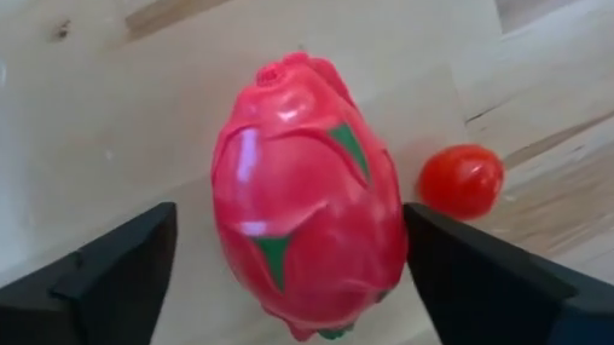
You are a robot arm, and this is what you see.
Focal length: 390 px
Suppose a light puff of air blows the pink-red dragon fruit at pixel (310, 212) slightly toward the camera's right. Do the pink-red dragon fruit at pixel (310, 212) and the small red cherry tomato at pixel (461, 180) end up further apart or closer together?
A. closer together
B. further apart
A
Which is horizontally closer to the image's right edge, the pink-red dragon fruit at pixel (310, 212) or the small red cherry tomato at pixel (461, 180)?
A. the small red cherry tomato
B. the pink-red dragon fruit
A
